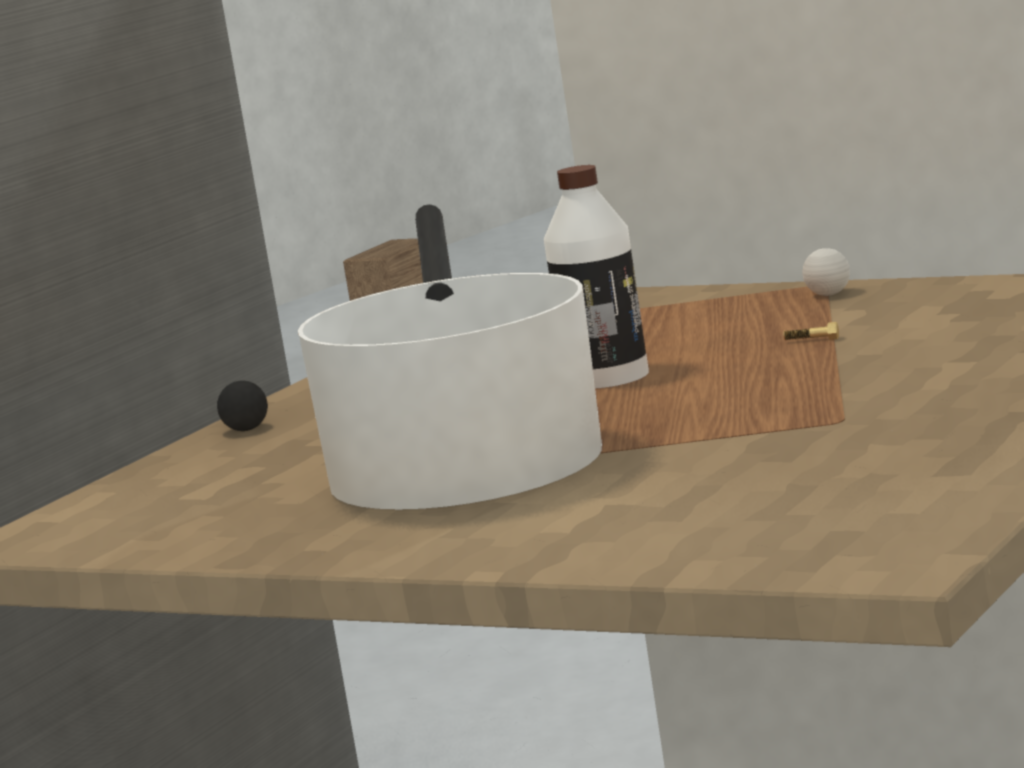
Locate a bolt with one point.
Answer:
[814,332]

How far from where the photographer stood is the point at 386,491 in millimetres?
1732

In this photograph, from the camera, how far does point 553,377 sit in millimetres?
1729

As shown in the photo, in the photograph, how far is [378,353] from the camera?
170.1 cm

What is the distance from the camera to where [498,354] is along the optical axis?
5.580 ft

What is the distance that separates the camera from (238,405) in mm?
1996

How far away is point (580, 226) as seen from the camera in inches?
76.81

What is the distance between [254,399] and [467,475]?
0.336 metres

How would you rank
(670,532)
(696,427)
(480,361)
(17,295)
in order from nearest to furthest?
(670,532) → (480,361) → (696,427) → (17,295)

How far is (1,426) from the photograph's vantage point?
7.238 ft

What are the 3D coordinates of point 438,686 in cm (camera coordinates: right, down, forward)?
(-9.5, 39.3, 333.9)

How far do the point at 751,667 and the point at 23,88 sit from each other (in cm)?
96.5

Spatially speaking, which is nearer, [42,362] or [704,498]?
[704,498]

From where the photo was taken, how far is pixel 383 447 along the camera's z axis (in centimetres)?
172.2

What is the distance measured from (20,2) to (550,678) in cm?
137.0

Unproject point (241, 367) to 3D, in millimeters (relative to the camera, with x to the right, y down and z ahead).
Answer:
(-263, -16, 2498)

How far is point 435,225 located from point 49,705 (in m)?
0.593

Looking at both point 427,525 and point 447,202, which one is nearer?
point 427,525
